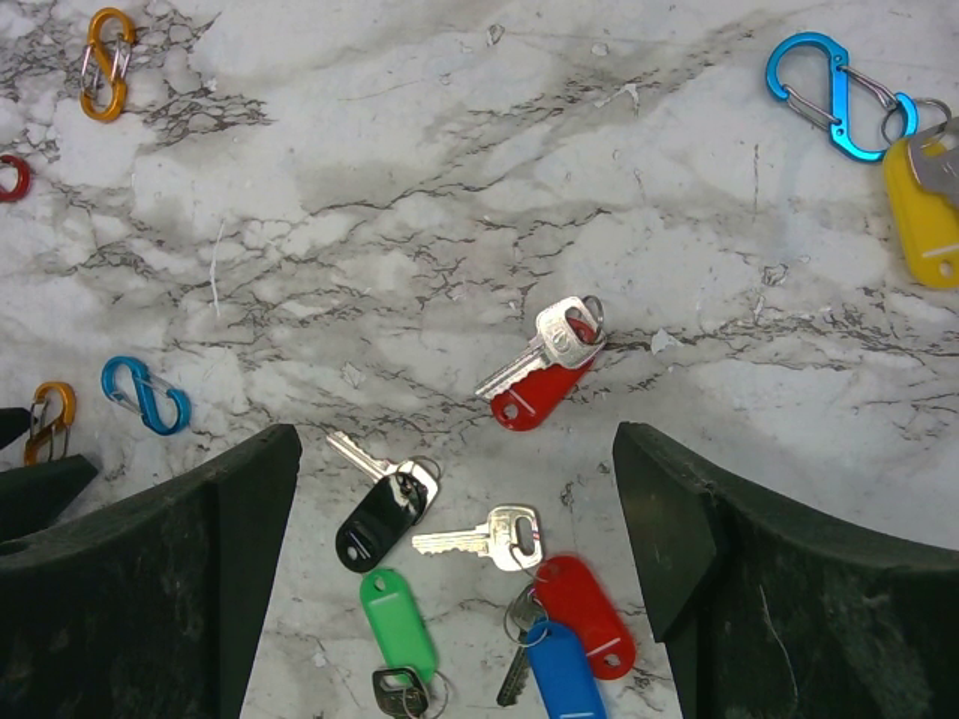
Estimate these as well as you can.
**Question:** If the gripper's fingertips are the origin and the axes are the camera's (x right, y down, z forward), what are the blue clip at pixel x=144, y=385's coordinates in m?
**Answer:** (-0.149, -0.007, 0.121)

